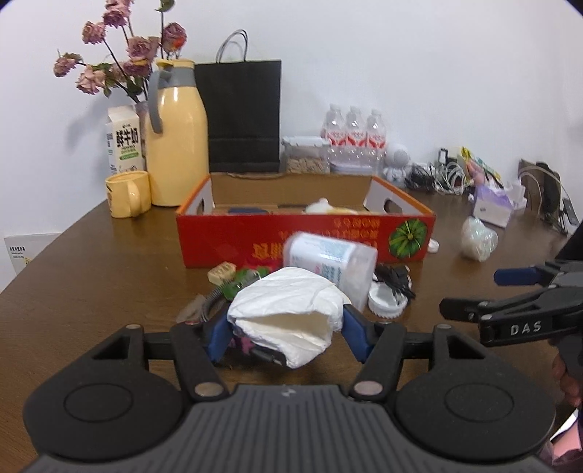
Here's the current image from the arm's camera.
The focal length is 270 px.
The camera is separated from the spot at 355,89 by 0.691 meters.
In camera coordinates, the spot at 443,185 has a depth of 0.767 meters.
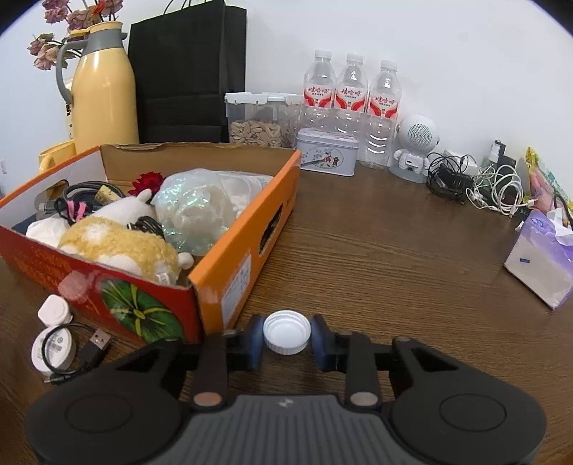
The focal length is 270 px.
The camera is separated from the spot at 380,128 by 0.434 meters.
In camera coordinates, the spot at 158,154 has a depth of 0.310 meters.
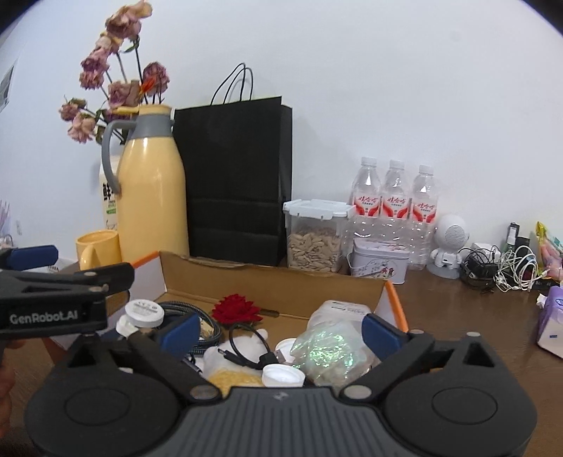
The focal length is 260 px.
The camera is separated from the spot at 174,165 by 0.410 meters.
In camera coordinates, the spot at 290,92 has a depth of 0.503 meters.
